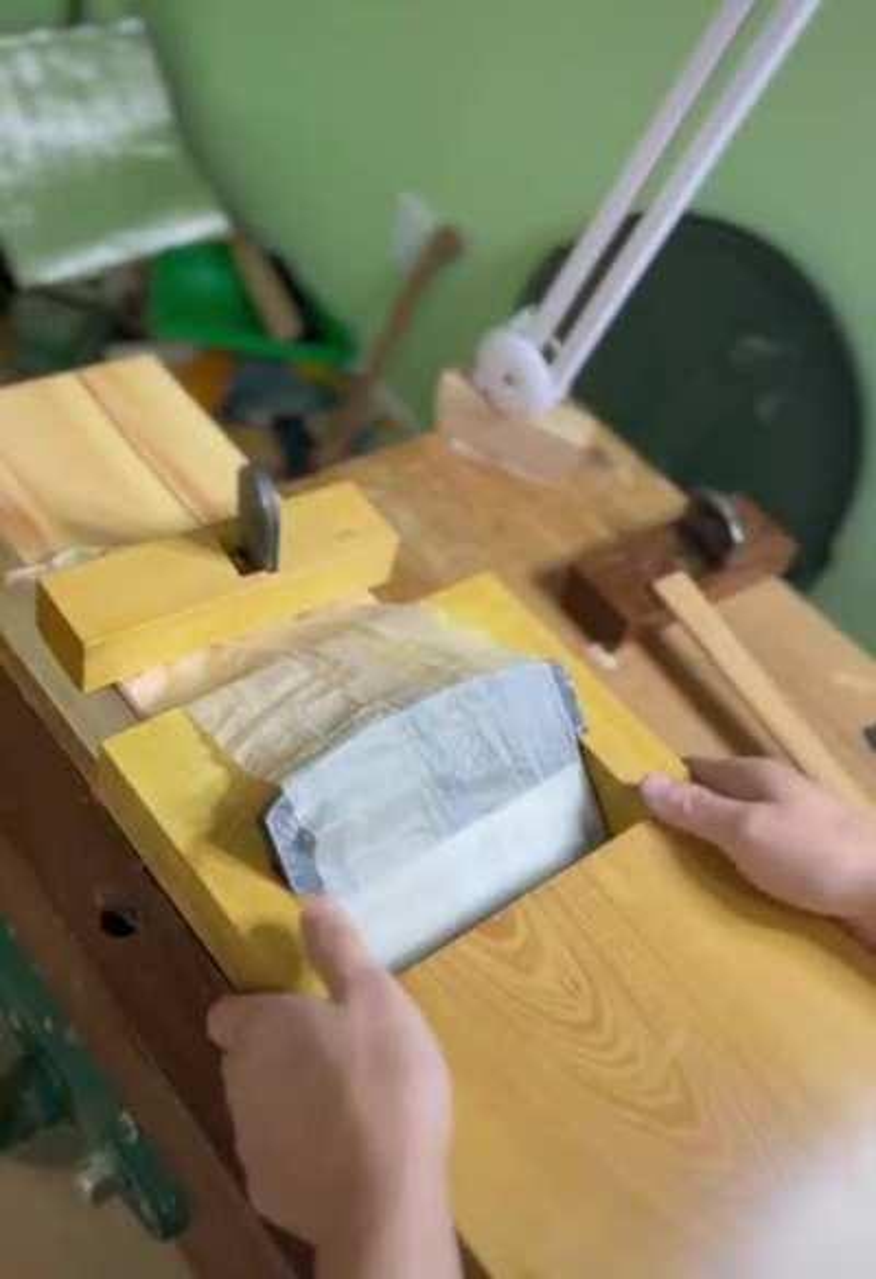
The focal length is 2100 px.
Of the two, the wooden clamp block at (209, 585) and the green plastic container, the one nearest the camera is the wooden clamp block.
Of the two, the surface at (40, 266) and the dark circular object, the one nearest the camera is the dark circular object.
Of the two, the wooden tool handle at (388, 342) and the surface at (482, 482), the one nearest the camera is the surface at (482, 482).
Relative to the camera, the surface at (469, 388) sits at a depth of 157 cm.
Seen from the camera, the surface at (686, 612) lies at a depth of 149 cm.
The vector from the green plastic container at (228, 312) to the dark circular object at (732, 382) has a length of 72 cm.
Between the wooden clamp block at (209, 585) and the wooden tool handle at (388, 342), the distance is 110 cm.
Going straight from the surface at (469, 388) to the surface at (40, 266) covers 86 cm.
